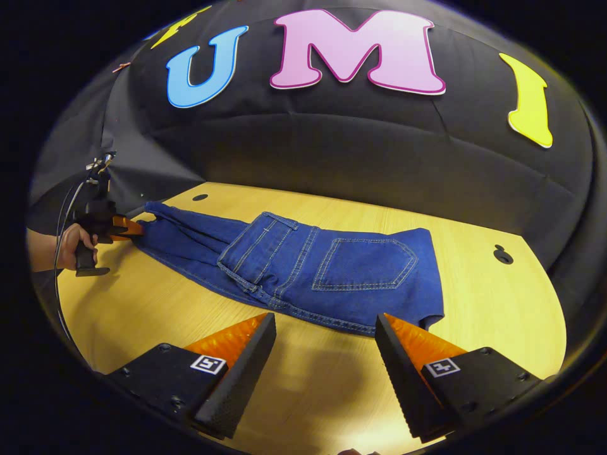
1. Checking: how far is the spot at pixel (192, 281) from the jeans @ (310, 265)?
roughly 20.7 centimeters
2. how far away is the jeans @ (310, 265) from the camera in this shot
roughly 28.1 centimeters
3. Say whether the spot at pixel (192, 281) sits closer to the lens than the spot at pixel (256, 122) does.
yes
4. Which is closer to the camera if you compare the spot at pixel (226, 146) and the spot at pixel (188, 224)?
the spot at pixel (188, 224)
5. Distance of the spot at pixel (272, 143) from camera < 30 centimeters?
no
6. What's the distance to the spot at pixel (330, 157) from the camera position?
roughly 46.9 centimeters
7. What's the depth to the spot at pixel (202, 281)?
roughly 29.3 centimeters
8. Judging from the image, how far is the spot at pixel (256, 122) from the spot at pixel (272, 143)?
roughly 8.5 centimeters
